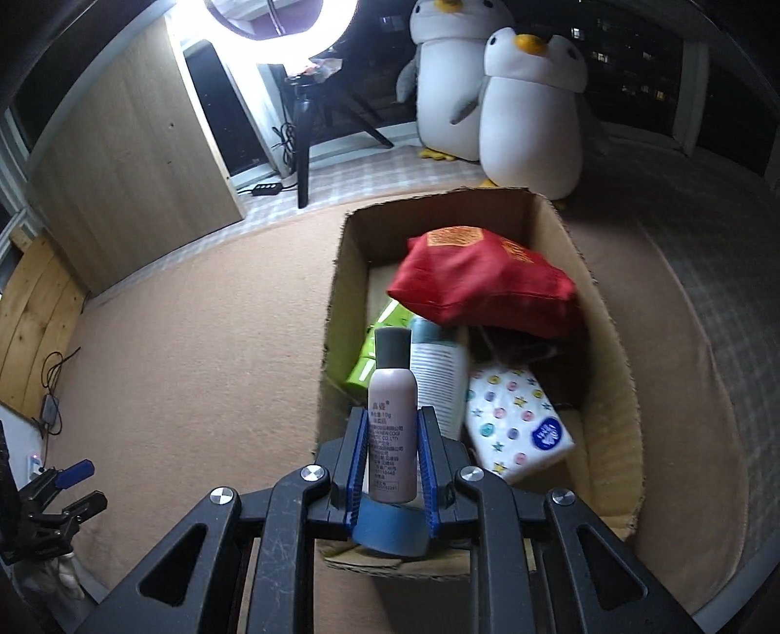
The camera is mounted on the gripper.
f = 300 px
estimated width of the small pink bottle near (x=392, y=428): 1.9 centimetres.
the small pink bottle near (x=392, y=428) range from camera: 10.8 centimetres.
